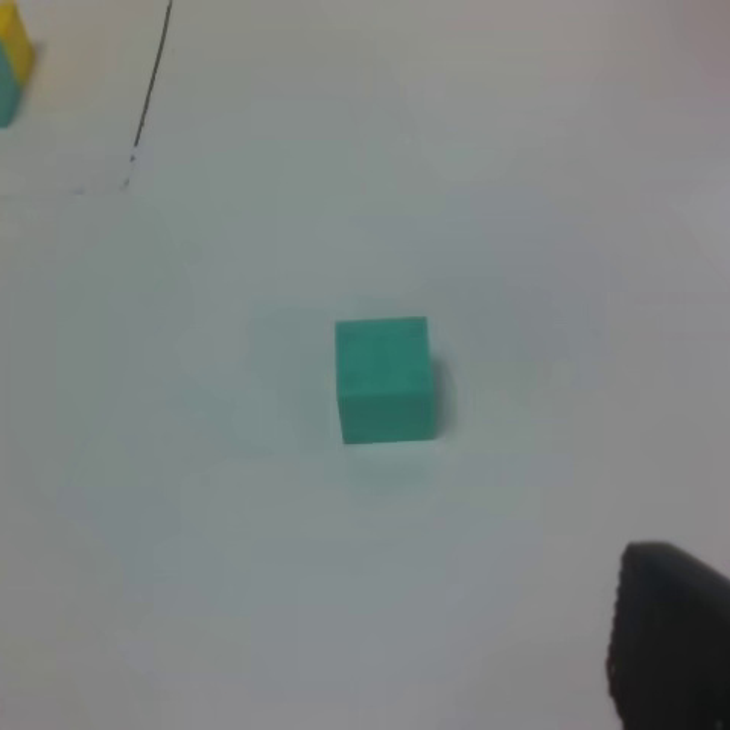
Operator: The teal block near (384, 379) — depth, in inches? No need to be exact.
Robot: Approx. 15 in.
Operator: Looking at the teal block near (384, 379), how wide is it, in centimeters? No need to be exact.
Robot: Approx. 4 cm.
